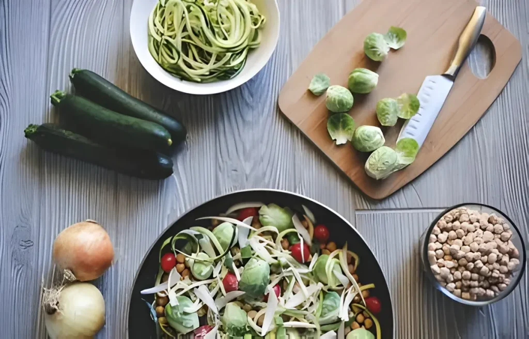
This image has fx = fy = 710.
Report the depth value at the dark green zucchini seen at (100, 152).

90.4 cm

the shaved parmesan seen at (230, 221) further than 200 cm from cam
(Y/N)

N

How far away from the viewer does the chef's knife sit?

91.3 cm

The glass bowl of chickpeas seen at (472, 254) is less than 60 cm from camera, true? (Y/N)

N

